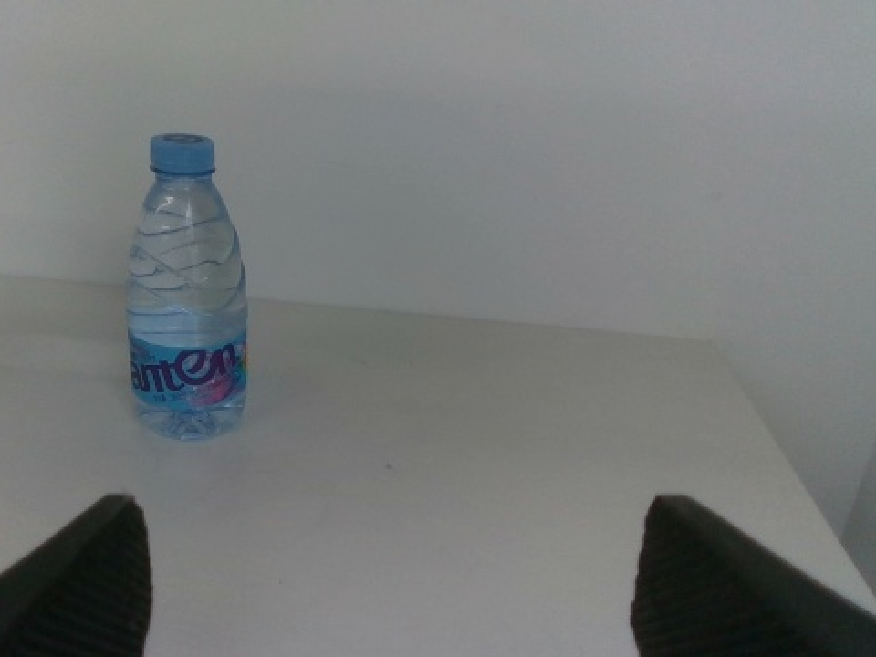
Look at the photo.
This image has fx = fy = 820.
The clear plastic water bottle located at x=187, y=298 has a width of 63 mm.
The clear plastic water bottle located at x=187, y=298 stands 164 mm high.
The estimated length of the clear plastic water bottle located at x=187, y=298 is 171 mm.
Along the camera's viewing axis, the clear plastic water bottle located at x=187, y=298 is 446 mm out.
